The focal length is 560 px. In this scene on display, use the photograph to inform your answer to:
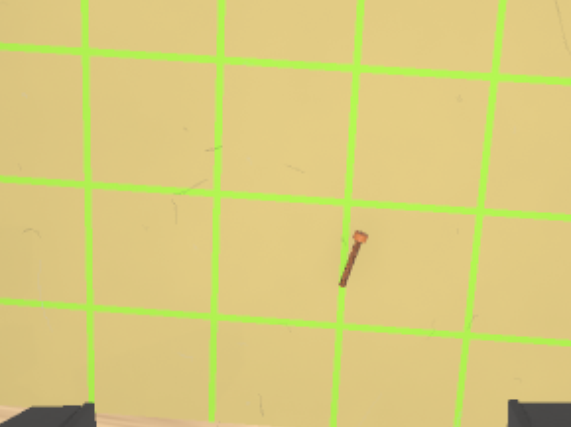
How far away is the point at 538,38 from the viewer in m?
0.200

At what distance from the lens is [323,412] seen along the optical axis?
247 millimetres

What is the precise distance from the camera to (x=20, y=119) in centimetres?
23.5

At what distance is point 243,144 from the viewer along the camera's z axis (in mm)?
225

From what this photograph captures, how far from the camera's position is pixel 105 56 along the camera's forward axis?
0.736 feet

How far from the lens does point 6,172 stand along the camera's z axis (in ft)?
0.790

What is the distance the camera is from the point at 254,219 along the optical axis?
23.1cm

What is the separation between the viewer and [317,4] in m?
0.209
